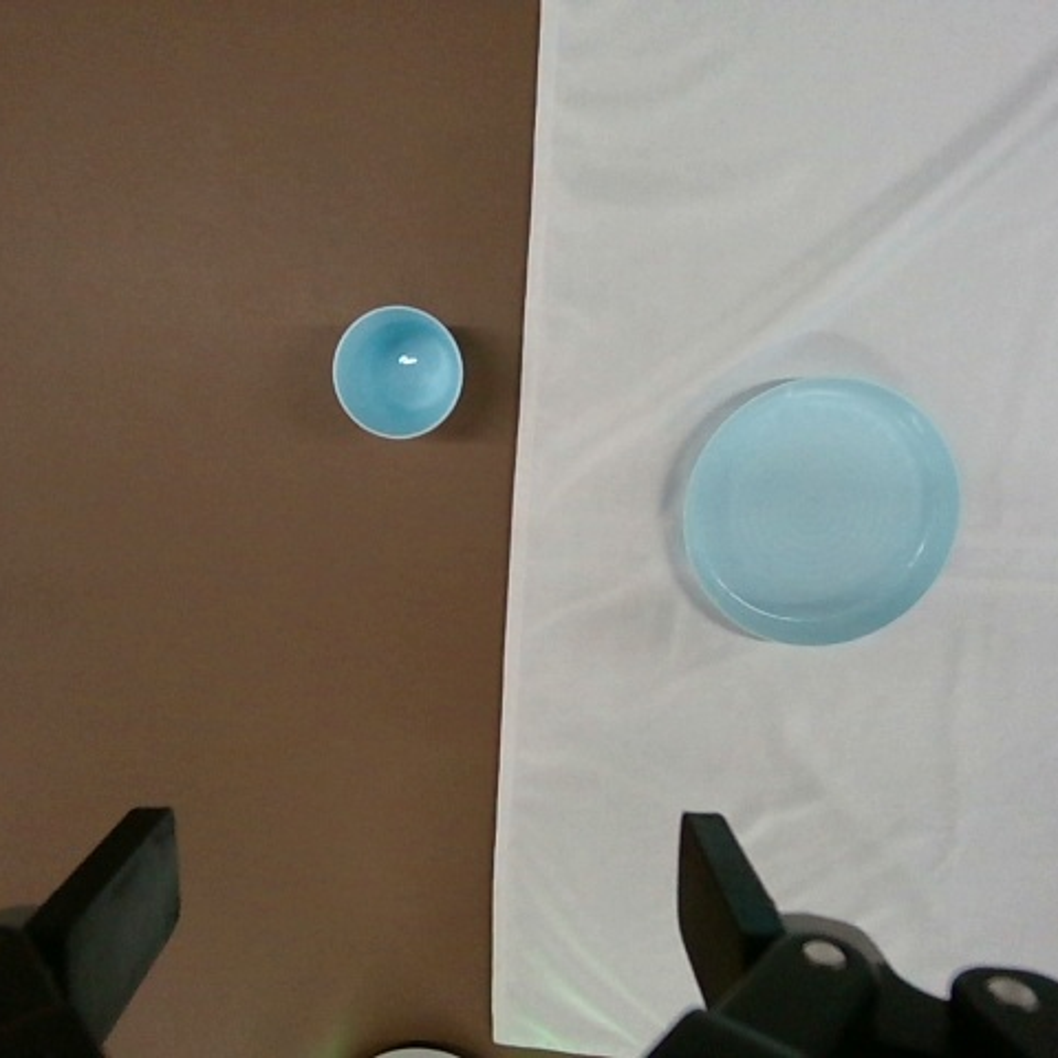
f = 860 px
**Question:** Does the blue plate located at (821, 508) measure narrower than 0.08 m?
**Answer:** no

**Question:** Which direction, right or left, gets the blue plate located at (821, 508) over to the cup?
**Answer:** left

